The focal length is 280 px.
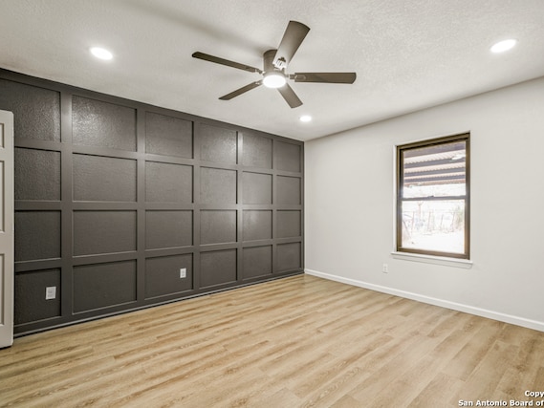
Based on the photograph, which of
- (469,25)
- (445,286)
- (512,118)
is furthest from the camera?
(445,286)

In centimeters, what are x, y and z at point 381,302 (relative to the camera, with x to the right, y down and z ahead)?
(151, 135, 384)

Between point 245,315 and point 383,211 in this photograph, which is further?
point 383,211

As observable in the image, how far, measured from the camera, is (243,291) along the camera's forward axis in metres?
4.40

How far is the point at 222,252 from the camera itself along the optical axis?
4.47m

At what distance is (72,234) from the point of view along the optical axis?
3.22 meters

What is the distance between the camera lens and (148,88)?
3294 millimetres

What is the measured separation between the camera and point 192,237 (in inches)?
163

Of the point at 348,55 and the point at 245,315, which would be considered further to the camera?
the point at 245,315

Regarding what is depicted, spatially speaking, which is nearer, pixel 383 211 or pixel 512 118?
pixel 512 118

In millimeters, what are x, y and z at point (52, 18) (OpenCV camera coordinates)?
(-1602, -1355, 2135)

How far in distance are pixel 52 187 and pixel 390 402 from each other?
12.1 feet

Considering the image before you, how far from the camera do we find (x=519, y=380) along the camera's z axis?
2.04m

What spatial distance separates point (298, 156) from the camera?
5.64 metres

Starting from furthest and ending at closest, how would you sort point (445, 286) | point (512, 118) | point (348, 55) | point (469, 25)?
point (445, 286), point (512, 118), point (348, 55), point (469, 25)

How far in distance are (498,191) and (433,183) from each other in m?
0.80

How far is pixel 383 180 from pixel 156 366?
373 centimetres

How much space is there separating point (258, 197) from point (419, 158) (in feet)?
8.52

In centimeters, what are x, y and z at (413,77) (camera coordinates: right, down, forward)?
(149, -133, 293)

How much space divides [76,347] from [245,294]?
2.11m

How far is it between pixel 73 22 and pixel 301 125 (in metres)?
3.16

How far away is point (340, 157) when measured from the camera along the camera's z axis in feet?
16.4

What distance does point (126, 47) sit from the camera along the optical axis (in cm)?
248
